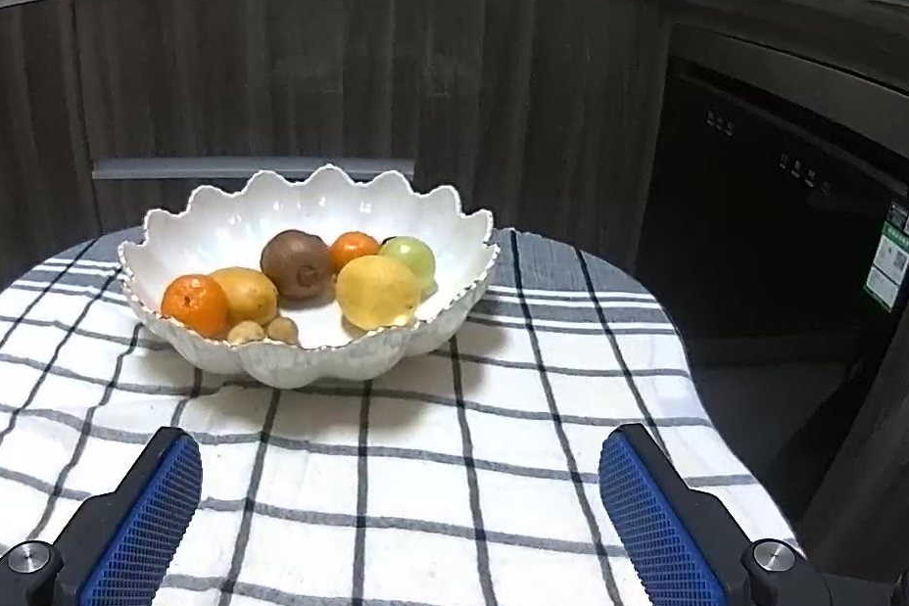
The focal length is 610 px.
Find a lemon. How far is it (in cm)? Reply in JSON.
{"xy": [376, 289], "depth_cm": 41.3}
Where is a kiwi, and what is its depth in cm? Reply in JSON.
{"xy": [294, 258], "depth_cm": 45.2}
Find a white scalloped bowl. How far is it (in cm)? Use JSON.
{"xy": [223, 227], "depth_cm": 52.5}
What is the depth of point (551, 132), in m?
0.949
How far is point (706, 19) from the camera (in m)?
0.706
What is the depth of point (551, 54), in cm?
89.0
